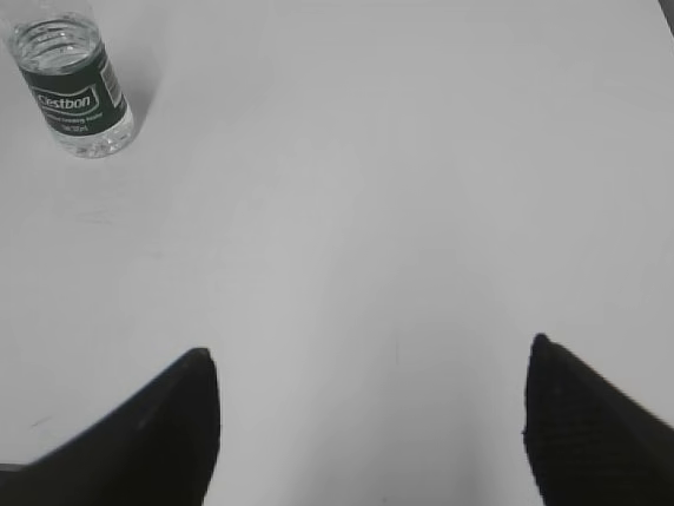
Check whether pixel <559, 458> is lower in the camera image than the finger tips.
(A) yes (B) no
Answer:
A
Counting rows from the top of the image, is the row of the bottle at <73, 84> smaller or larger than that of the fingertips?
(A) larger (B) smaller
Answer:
B
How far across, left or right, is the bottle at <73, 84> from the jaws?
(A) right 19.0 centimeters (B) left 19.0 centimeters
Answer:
B
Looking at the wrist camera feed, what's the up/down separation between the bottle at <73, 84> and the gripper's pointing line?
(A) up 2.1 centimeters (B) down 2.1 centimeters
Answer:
A
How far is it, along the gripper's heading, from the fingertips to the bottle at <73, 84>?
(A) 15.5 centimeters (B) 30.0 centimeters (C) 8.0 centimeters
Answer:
B
